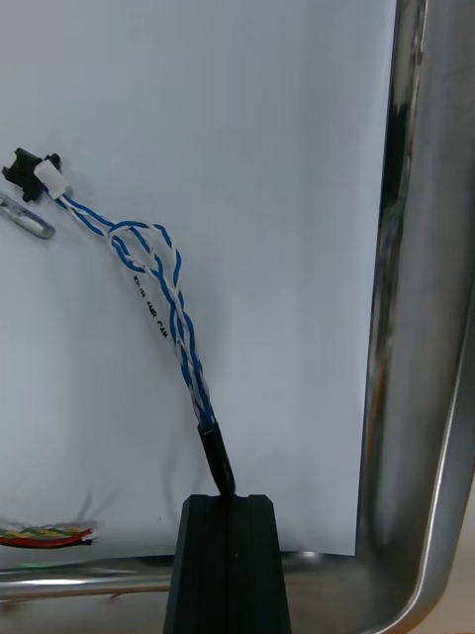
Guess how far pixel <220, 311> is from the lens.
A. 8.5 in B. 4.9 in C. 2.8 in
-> B
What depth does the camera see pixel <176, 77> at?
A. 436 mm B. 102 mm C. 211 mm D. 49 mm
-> B
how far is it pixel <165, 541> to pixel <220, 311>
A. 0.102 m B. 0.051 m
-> A
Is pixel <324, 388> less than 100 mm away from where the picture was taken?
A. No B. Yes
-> A
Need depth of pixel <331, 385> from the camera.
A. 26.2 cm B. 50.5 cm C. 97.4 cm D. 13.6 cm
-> D
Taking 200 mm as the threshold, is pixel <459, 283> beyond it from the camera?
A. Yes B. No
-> B
